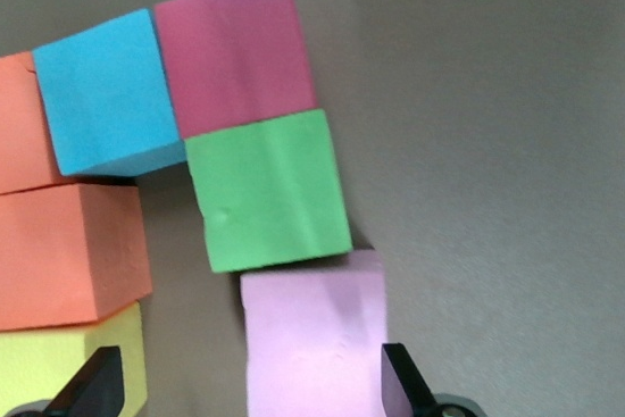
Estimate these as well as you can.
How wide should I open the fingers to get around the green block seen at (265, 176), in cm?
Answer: 5.9 cm, roughly.
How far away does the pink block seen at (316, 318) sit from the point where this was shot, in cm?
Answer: I'd say 17.8 cm.
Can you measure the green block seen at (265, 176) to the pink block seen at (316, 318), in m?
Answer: Somewhere around 0.061 m.
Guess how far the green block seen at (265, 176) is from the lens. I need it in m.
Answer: Approximately 0.182 m.
